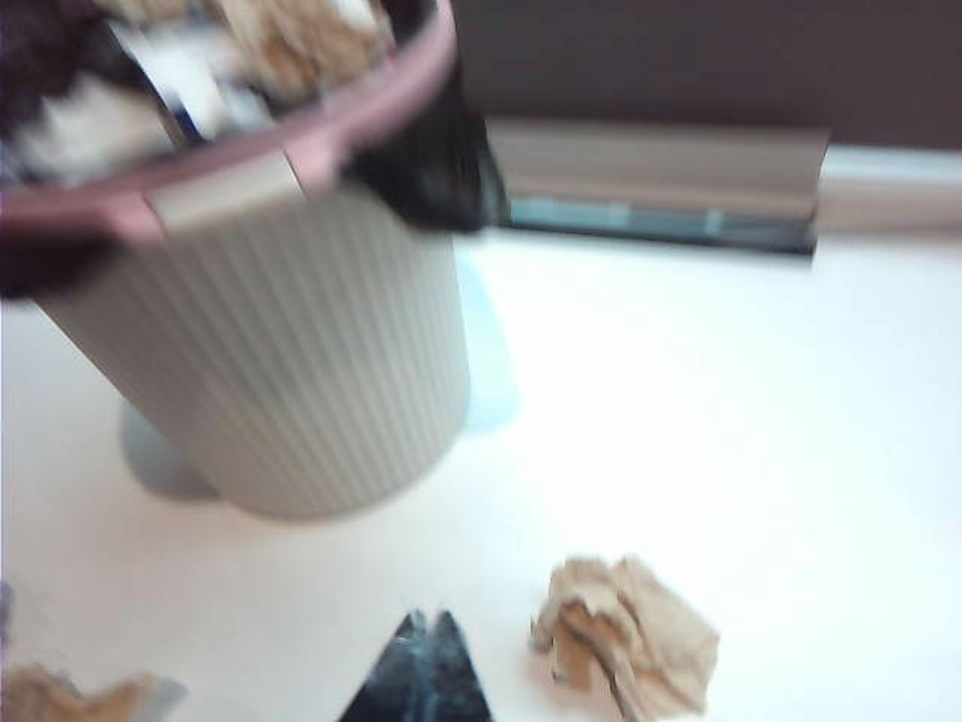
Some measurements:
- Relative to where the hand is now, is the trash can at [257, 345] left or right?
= left
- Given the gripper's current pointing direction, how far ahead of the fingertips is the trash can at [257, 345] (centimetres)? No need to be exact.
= 19
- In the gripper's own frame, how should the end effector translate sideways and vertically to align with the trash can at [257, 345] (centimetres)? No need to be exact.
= 9 to the left / 7 down
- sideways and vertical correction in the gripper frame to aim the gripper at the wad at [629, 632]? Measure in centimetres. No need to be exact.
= 7 to the right / 19 down
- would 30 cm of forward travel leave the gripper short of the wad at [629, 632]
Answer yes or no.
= No.
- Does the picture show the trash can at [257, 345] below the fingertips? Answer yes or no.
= No.
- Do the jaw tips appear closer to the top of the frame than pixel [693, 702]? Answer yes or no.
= Yes.
